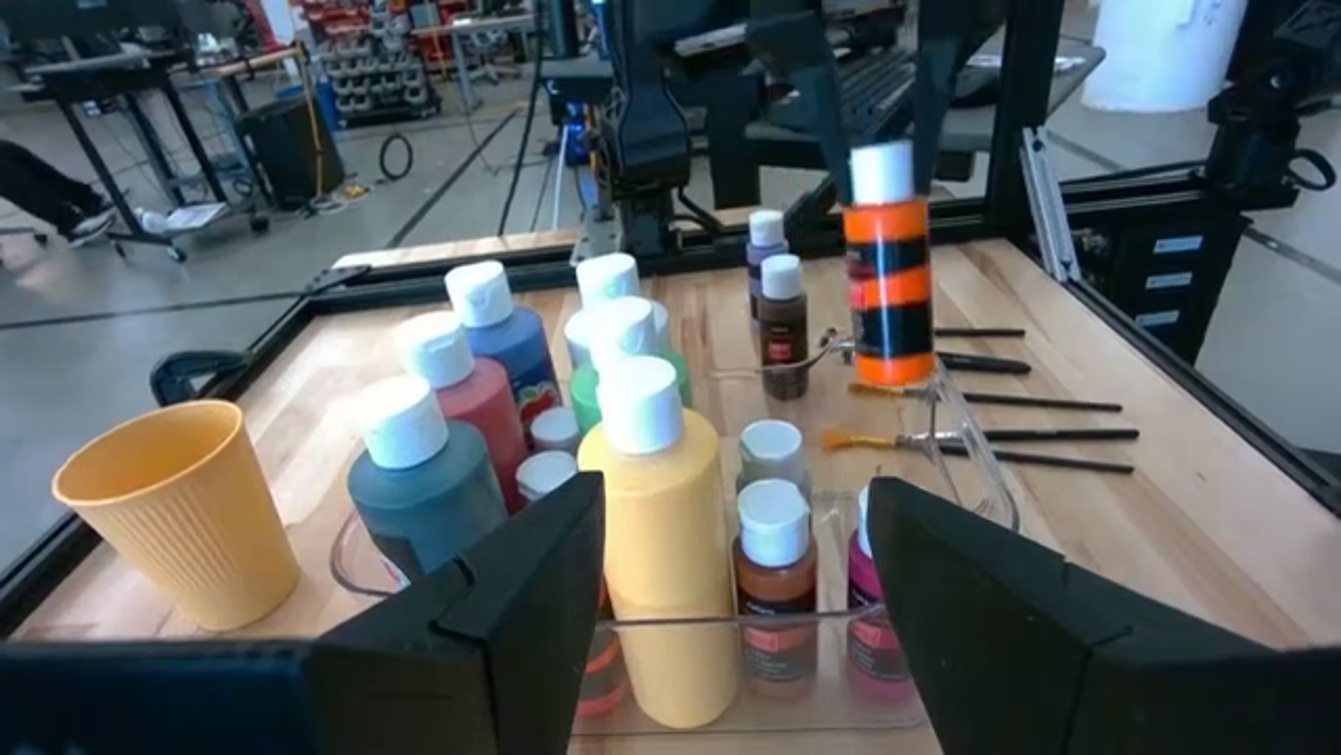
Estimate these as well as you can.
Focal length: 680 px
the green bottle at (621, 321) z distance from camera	10.2 in
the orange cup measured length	4.6 in
